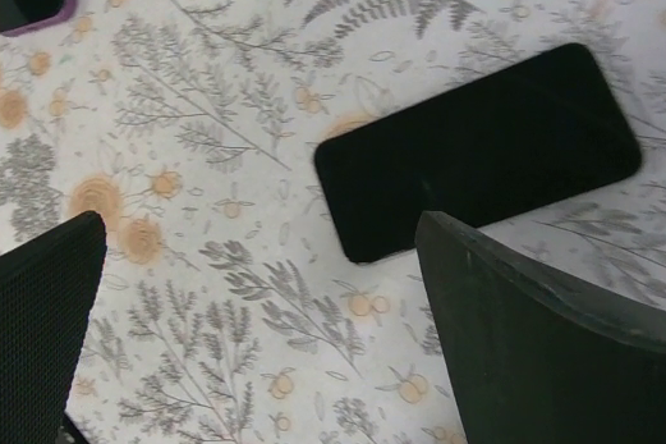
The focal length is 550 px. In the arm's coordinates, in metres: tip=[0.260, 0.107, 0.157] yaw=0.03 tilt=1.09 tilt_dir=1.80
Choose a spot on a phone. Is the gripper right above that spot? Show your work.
Phone: at (517, 142)
Going straight down, the gripper lands at: (370, 237)
Error right in the picture: about 0.073 m
Error up in the picture: about 0.044 m
Picture right, in the arm's axes = (cos(yaw), sin(yaw)) = (cos(0.03), sin(0.03)) = (1.000, 0.030)
Picture up, in the arm's axes = (-sin(yaw), cos(yaw)) = (-0.030, 1.000)
Move = error right * picture right + error up * picture up = 0.073 * (1.000, 0.030) + 0.044 * (-0.030, 1.000) = (0.072, 0.046) m
Goal = tip + move = (0.260, 0.107) + (0.072, 0.046) = (0.332, 0.153) m
Distance to move = sqrt(0.072^2 + 0.046^2) = 0.085 m
Lined up (within 0.02 m)? 0.085 >= 0.02, so no
